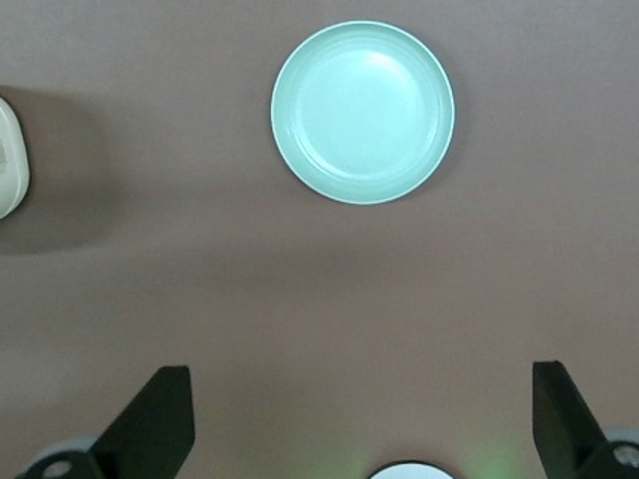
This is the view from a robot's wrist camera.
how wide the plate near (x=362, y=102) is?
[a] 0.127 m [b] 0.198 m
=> [b]
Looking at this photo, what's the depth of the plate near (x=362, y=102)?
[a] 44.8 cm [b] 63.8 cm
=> [b]
